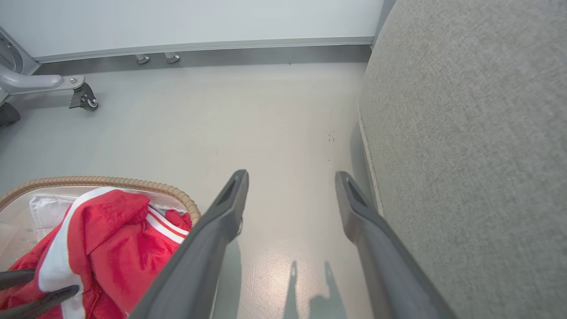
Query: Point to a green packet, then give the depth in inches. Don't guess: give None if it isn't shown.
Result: None
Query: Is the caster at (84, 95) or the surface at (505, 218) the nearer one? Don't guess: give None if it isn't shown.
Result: the surface at (505, 218)
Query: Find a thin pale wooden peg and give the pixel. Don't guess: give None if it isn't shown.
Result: None
